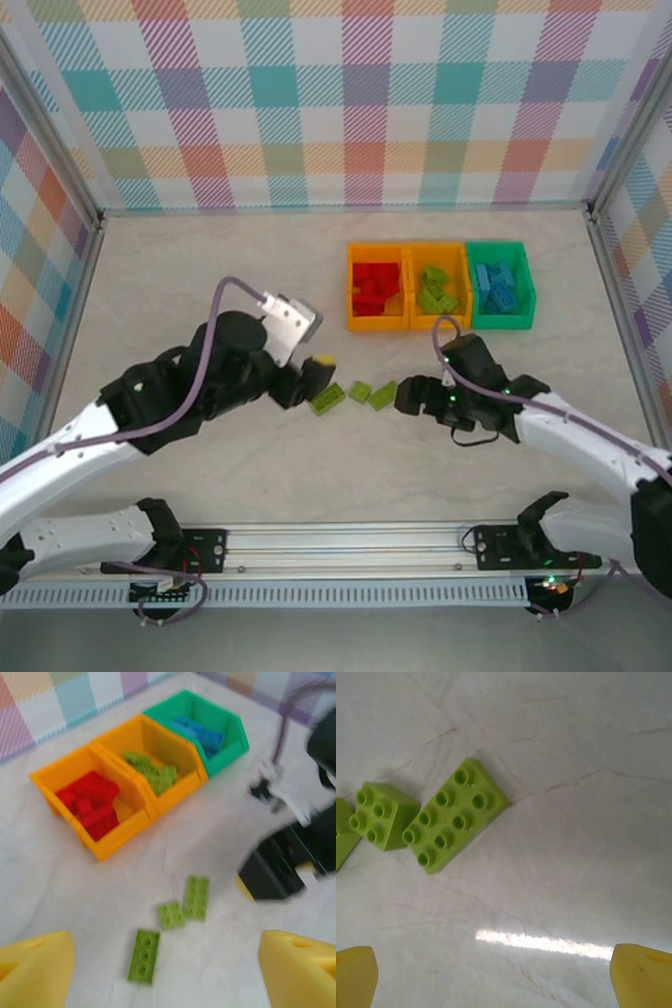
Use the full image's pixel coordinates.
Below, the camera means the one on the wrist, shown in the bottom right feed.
Along the tool axis, the long green brick near (456,815) sits beyond the tool tip by 7.4 cm.
To line the gripper up with the long green brick near (456,815), it should move 1.8 cm left and 2.3 cm up.
